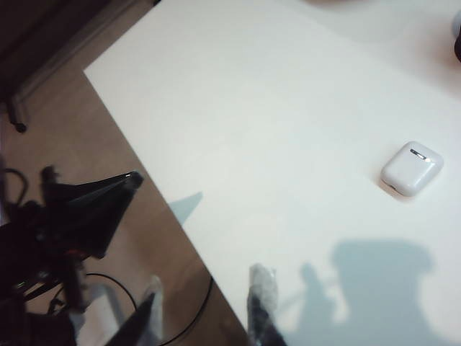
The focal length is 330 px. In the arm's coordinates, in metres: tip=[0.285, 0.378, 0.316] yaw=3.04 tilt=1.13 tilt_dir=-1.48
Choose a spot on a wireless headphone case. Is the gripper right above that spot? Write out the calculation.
Wireless headphone case: pixel (410, 168)
Spot straight below the gripper: below the picture
Offset right in the picture ~ 0.100 m
Offset up in the picture ~ 0.165 m
Picture right, in the arm's axes = (cos(yaw), sin(yaw)) = (cos(3.04), sin(3.04)) = (-0.995, 0.101)
Picture up, in the arm's axes = (-sin(yaw), cos(yaw)) = (-0.101, -0.995)
Move = offset right * picture right + offset up * picture up = 0.100 * (-0.995, 0.101) + 0.165 * (-0.101, -0.995) = (-0.116, -0.154) m
Target = tip + move = (0.285, 0.378) + (-0.116, -0.154) = (0.169, 0.224) m
Distance to move = sqrt((-0.116)**2 + (-0.154)**2) = 0.193 m
Lined up (within 0.02 m)? 0.193 >= 0.02, so no
